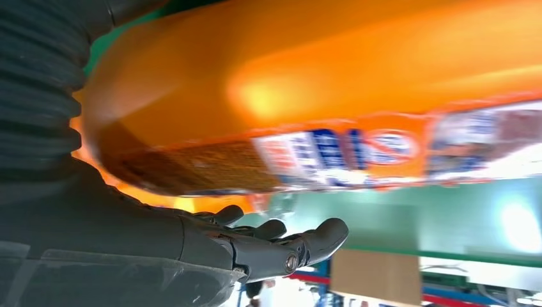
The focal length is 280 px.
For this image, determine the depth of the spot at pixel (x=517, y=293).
1.699 meters
